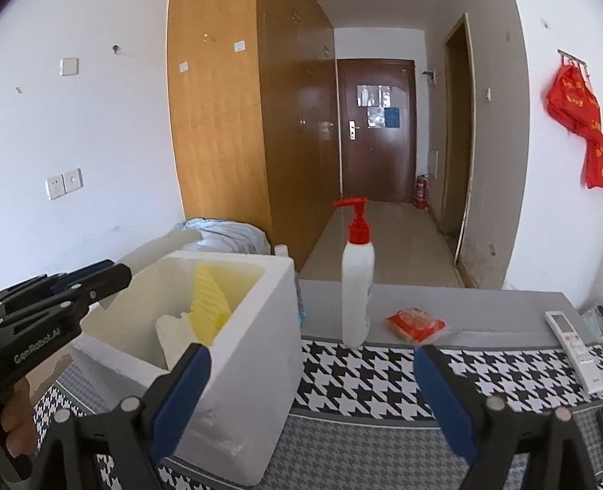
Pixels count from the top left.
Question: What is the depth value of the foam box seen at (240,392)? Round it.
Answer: around 6 in

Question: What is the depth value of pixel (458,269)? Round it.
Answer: around 75 in

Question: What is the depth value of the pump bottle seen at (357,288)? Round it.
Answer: around 13 in

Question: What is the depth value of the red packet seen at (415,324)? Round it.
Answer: around 14 in

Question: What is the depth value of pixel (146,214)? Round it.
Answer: around 51 in

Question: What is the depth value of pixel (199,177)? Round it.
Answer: around 58 in

